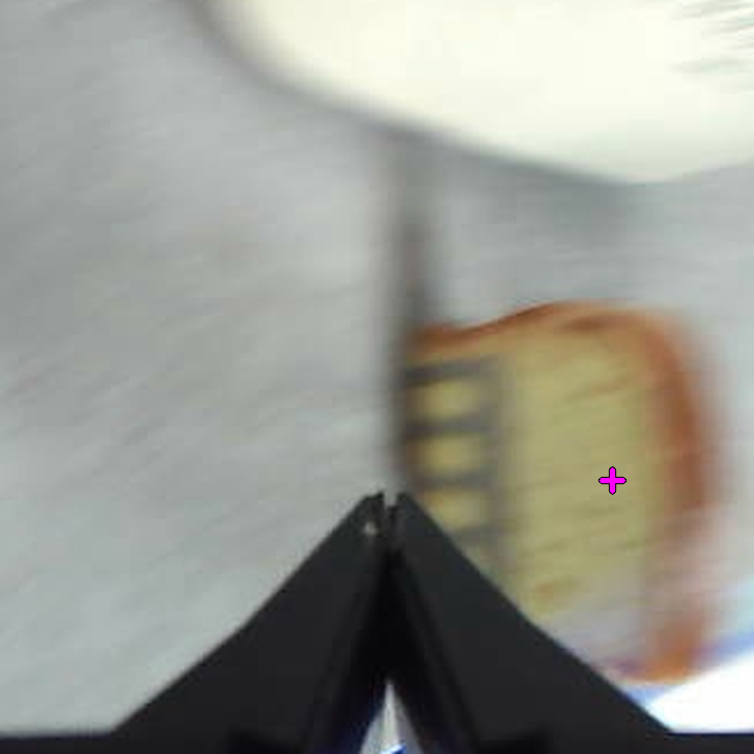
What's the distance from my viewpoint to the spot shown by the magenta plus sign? About 11.9 in.
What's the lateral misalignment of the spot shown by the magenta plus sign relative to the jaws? 2.6 in right.
